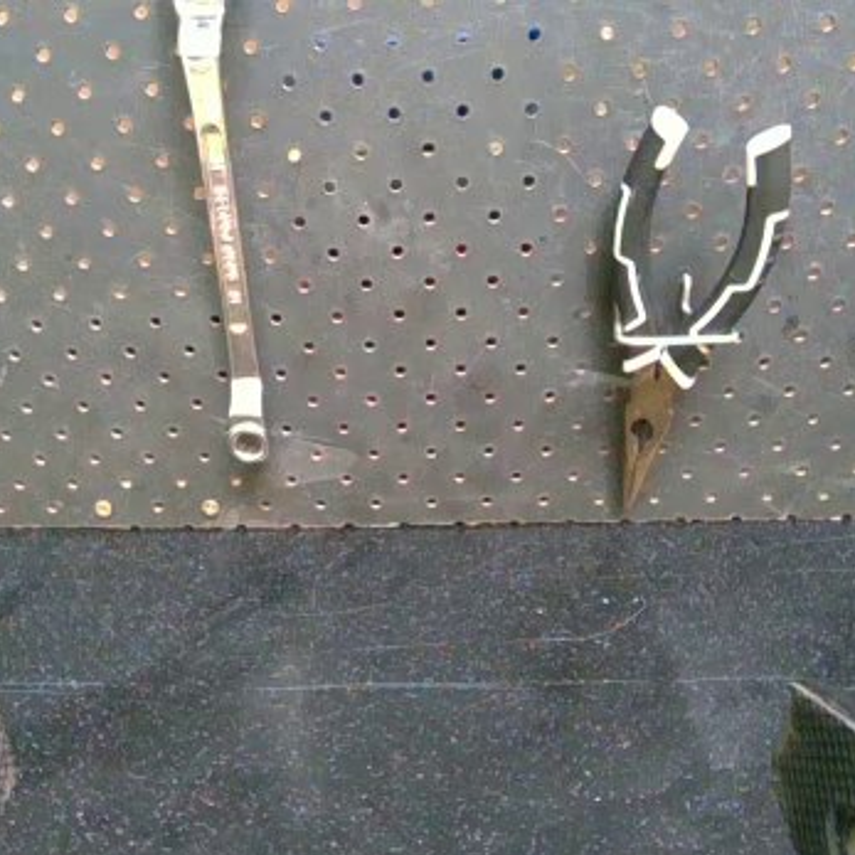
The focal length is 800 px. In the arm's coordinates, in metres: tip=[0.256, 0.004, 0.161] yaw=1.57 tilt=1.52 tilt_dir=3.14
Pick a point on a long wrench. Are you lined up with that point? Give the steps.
Long wrench: at (225, 230)
Spot straight below the gripper: below the image
Error right in the image: about -0.071 m
Error up in the image: about 0.239 m
Image right, in the arm's axes = (cos(yaw), sin(yaw)) = (cos(1.57), sin(1.57)) = (0.001, 1.000)
Image up, in the arm's axes = (-sin(yaw), cos(yaw)) = (-1.000, 0.001)
Move = error right * image right + error up * image up = -0.071 * (0.001, 1.000) + 0.239 * (-1.000, 0.001) = (-0.239, -0.071) m
New position = tip + move = (0.256, 0.004) + (-0.239, -0.071) = (0.017, -0.067) m
Distance to move = sqrt((-0.239)^2 + (-0.071)^2) = 0.249 m
Lined up (within 0.02 m)? 0.249 >= 0.02, so no
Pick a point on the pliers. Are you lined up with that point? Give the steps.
Pliers: at (651, 333)
Spot straight below the gripper: below the image
Error right in the image: about 0.099 m
Error up in the image: about 0.245 m
Image right, in the arm's axes = (cos(yaw), sin(yaw)) = (cos(1.57), sin(1.57)) = (0.001, 1.000)
Image up, in the arm's axes = (-sin(yaw), cos(yaw)) = (-1.000, 0.001)
Move = error right * image right + error up * image up = 0.099 * (0.001, 1.000) + 0.245 * (-1.000, 0.001) = (-0.245, 0.099) m
New position = tip + move = (0.256, 0.004) + (-0.245, 0.099) = (0.011, 0.103) m
Distance to move = sqrt((-0.245)^2 + 0.099^2) = 0.264 m
Lined up (within 0.02 m)? 0.264 >= 0.02, so no
